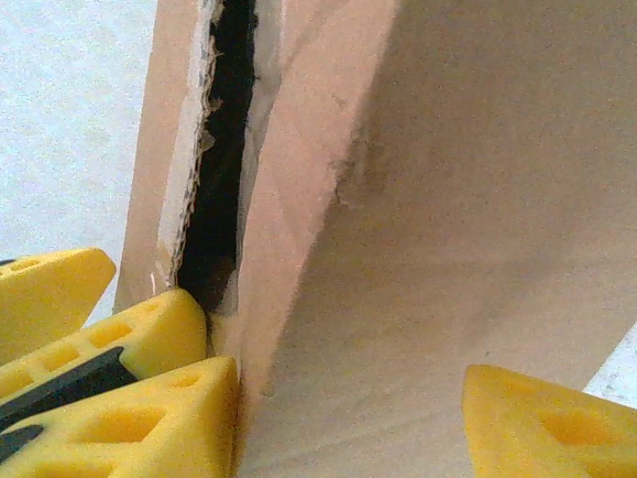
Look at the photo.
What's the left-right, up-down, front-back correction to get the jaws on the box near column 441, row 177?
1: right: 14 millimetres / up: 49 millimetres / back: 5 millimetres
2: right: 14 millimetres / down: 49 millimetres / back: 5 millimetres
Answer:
1
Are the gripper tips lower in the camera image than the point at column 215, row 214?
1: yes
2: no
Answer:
1
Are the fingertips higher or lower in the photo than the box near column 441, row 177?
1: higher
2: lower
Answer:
2
